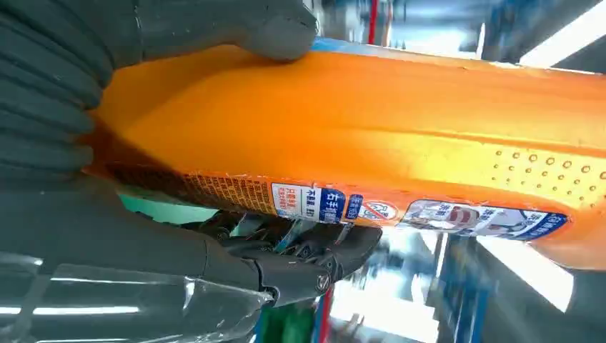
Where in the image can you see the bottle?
(372, 136)

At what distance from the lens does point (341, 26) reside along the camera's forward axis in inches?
41.62
